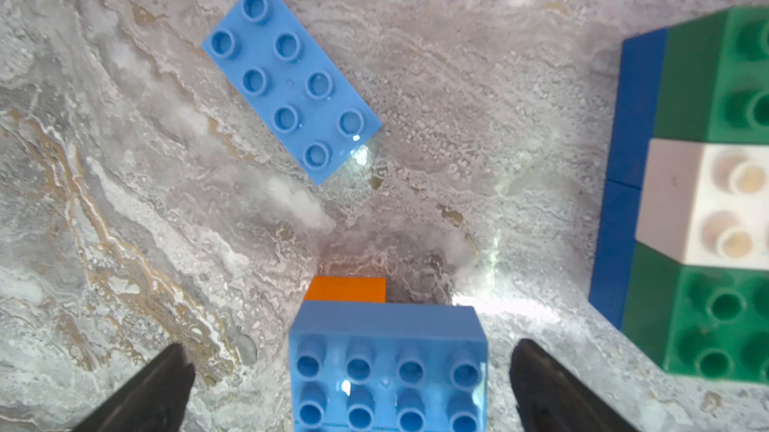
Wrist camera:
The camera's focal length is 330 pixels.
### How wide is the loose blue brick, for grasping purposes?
3.1 centimeters.

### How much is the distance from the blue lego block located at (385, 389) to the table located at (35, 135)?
18.1 centimeters.

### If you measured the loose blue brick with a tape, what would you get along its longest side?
6.3 centimeters.

